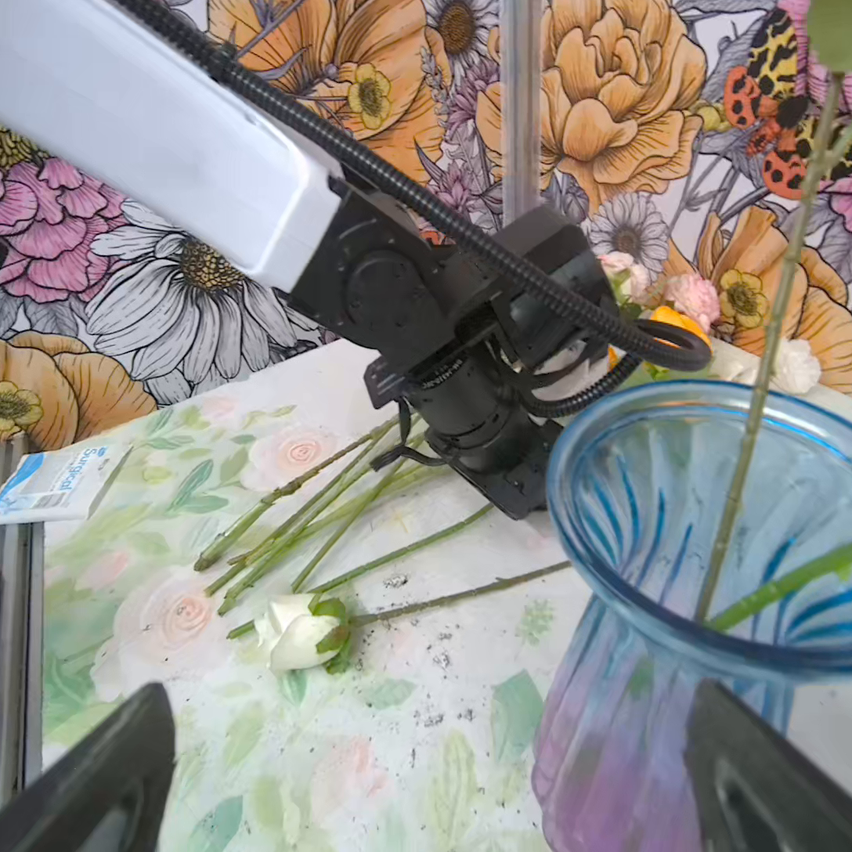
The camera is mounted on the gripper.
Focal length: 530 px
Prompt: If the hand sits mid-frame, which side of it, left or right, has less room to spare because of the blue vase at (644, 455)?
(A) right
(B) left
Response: (A) right

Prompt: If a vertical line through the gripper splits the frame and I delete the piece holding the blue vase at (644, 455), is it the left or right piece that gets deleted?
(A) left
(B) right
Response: (B) right

